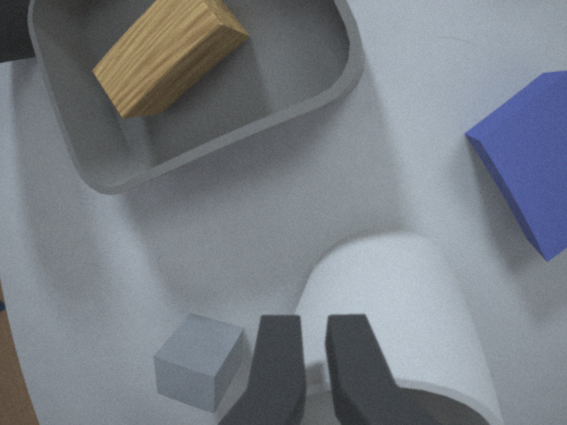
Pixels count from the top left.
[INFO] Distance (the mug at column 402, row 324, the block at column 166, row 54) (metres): 0.143
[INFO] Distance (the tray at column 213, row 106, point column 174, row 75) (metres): 0.034
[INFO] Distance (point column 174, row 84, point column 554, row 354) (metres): 0.279
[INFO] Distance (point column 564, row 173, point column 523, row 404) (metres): 0.173
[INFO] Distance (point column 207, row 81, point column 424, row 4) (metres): 0.118
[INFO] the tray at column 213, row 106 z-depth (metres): 0.192
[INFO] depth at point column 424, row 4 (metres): 0.154
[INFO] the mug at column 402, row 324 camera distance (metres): 0.109
